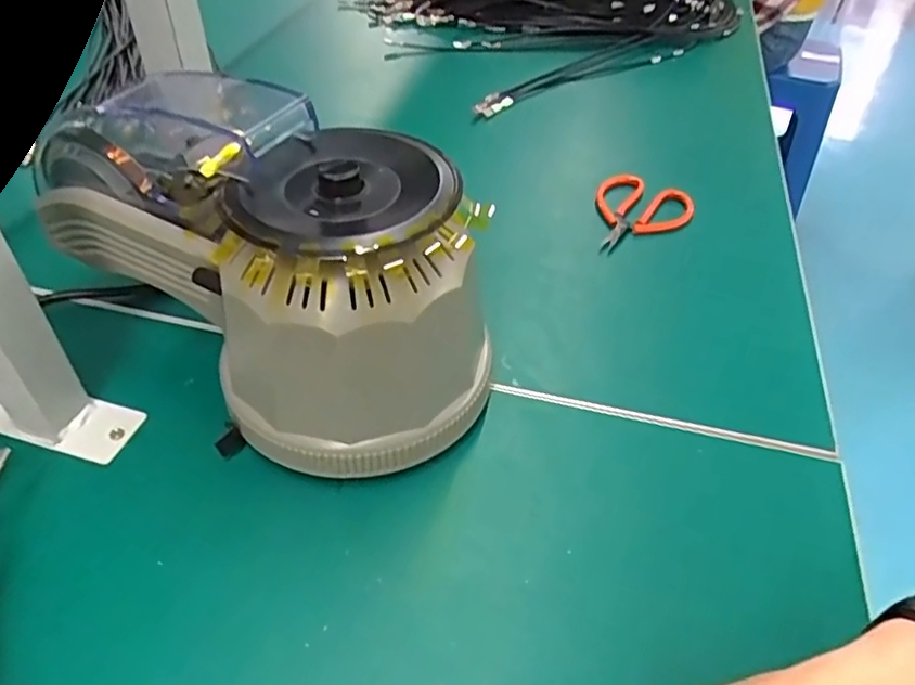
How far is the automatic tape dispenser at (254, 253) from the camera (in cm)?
38.5
